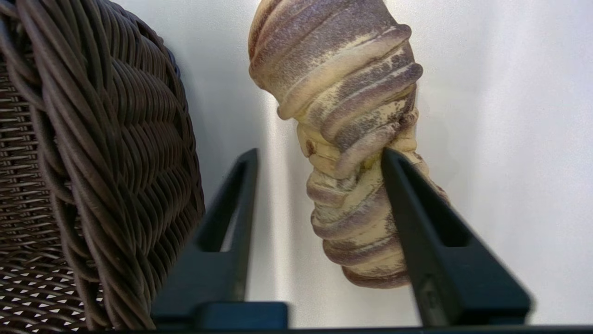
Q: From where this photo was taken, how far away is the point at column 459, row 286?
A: I'd estimate 7.5 centimetres.
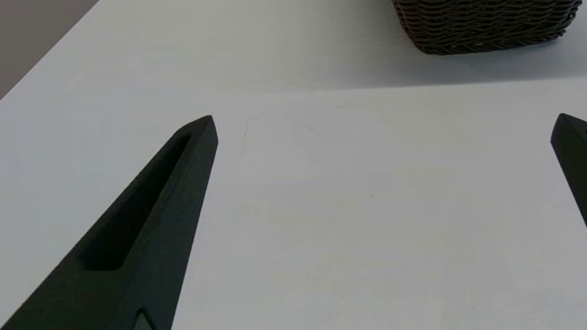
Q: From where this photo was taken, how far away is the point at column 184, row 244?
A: I'd estimate 9.9 centimetres.
